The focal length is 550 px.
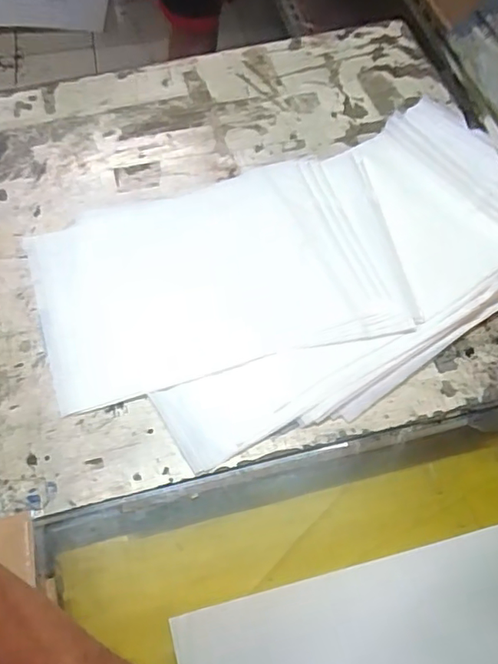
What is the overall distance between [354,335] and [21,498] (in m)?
0.369

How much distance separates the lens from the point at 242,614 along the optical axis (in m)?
0.443

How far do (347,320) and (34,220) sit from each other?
0.402 meters

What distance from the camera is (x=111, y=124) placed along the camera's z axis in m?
0.782

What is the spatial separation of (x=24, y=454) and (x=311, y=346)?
0.309 m

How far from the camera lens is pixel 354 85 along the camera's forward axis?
82.6 centimetres

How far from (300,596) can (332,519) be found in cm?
9.2

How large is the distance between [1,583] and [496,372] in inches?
19.49

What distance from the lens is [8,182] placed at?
724 mm

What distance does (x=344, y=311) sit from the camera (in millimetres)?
597

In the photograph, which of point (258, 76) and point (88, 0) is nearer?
point (258, 76)

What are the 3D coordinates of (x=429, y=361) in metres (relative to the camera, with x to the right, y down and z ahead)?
(0.188, 0.032, 0.578)

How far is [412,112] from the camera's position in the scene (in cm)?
72.1

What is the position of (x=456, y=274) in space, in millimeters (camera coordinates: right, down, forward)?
(226, -60, 619)

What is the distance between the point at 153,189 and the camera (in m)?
0.724

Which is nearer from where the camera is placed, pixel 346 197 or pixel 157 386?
pixel 157 386

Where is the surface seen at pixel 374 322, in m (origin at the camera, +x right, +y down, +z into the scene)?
(0.133, -0.008, 0.590)

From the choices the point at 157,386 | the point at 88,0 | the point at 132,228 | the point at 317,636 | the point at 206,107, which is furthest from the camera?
the point at 88,0

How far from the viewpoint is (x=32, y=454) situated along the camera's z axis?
1.719 ft

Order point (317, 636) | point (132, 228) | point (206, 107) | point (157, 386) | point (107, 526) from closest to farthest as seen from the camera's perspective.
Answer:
point (317, 636) < point (107, 526) < point (157, 386) < point (132, 228) < point (206, 107)

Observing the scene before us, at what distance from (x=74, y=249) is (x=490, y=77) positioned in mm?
579

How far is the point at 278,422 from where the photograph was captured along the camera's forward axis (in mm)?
543

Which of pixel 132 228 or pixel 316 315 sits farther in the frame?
pixel 132 228
